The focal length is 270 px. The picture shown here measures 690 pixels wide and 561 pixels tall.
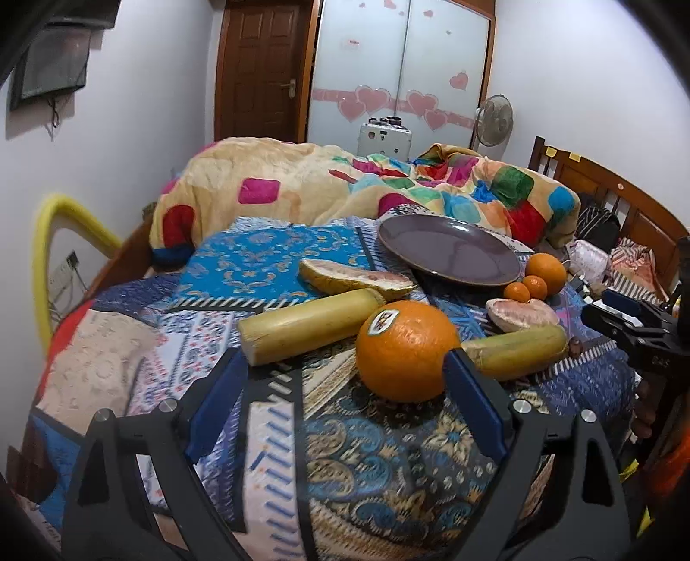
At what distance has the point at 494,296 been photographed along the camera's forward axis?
264 mm

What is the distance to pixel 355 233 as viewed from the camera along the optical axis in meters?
0.363

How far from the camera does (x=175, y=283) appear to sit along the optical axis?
1.453 ft

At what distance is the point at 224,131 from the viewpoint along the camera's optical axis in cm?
218.1

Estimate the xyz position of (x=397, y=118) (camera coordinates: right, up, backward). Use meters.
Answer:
(0.377, 1.164, -1.661)

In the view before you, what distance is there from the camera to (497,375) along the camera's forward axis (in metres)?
0.149

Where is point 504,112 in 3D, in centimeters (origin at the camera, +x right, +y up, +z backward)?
(114.4, 119.3, -137.1)

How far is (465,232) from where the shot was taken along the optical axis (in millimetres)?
376

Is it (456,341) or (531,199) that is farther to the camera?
(531,199)

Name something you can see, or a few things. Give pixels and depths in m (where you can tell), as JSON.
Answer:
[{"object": "empty purple plate", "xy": [449, 250], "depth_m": 0.331}, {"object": "wooden headboard", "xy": [613, 194]}, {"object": "large stickered orange", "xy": [408, 350], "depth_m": 0.134}, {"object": "colourful rumpled blanket", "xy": [345, 186], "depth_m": 0.608}]

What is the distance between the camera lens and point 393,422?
0.465 ft

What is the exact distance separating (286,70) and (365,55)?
866 mm

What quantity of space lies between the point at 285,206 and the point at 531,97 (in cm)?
198.4

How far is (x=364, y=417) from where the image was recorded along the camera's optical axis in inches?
5.66

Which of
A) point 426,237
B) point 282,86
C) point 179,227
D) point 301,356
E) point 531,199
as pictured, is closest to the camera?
point 301,356

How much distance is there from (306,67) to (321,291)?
202.2 centimetres

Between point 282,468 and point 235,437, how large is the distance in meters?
0.033

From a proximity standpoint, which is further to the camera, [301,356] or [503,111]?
[503,111]
